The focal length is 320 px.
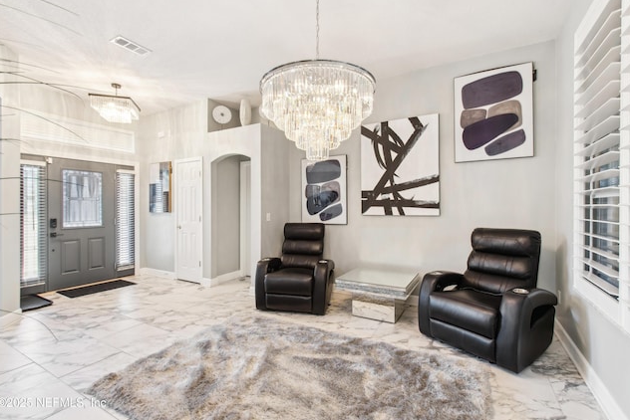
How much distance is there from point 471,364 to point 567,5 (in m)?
3.17

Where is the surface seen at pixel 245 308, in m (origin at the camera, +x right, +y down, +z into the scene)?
(-0.85, 1.21, 4.00)

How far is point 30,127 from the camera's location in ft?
14.7

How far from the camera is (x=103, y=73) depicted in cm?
406

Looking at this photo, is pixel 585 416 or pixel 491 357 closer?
pixel 585 416

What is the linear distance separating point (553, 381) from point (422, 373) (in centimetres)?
96

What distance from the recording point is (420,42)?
3395 mm

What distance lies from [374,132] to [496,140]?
1.44m

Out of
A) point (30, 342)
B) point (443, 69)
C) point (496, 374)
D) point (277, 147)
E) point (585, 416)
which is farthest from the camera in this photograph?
point (277, 147)

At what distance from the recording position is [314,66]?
7.81ft

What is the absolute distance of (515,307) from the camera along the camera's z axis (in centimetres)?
247

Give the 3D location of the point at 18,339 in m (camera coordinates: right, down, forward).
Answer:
(-2.82, 1.24, 3.08)

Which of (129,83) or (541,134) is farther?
(129,83)

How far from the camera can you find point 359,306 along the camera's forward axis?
366cm

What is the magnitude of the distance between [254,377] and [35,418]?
1357 mm

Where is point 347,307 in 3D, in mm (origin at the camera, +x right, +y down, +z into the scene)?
(404, 1210, 4041)

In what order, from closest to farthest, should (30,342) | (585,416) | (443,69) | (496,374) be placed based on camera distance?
(585,416) < (496,374) < (30,342) < (443,69)

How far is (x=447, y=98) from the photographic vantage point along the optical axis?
3.87 meters

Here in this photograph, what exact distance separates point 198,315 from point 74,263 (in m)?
2.65

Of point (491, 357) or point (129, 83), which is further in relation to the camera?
point (129, 83)

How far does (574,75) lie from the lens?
2.64 m

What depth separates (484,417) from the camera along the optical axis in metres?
2.00

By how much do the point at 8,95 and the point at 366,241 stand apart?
4383 millimetres
